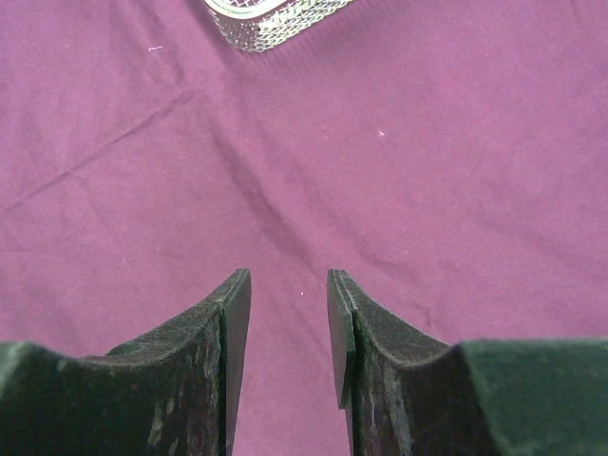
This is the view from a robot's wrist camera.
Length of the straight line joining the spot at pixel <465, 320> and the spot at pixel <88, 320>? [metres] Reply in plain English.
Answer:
My estimate is 0.278 meters.
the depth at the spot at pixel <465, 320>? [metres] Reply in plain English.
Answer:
It's 0.279 meters away.
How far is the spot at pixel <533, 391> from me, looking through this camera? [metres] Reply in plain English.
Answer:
It's roughly 0.032 meters from the lens.
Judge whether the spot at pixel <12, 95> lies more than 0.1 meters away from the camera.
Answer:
yes
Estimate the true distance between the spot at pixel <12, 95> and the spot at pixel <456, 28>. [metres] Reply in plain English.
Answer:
Roughly 0.329 meters.
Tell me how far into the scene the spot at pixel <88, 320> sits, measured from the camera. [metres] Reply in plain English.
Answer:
It's roughly 0.271 meters from the lens.
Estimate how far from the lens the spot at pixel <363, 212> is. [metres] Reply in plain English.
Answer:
Looks like 0.276 meters.
